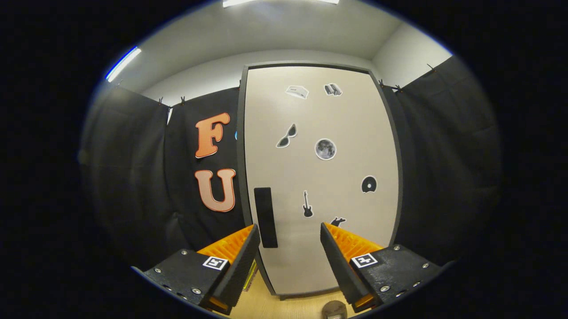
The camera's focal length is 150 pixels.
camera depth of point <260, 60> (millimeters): 973
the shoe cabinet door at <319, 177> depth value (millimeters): 247
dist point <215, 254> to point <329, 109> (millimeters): 299
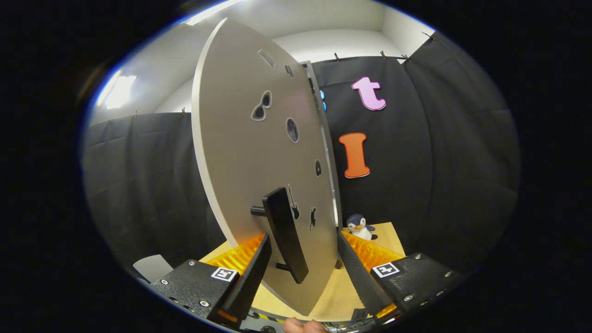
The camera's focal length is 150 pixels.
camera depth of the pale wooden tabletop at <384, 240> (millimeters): 622
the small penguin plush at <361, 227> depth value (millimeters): 618
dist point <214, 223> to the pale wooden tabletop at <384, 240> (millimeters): 1277
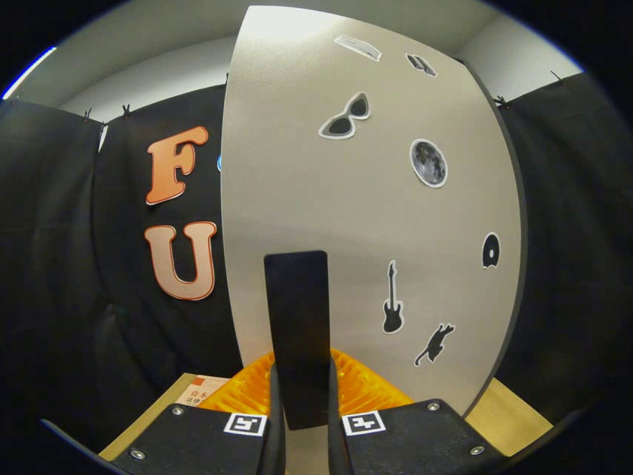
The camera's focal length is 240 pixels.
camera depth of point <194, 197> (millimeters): 699
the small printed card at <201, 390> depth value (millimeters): 461
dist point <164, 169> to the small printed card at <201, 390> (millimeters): 812
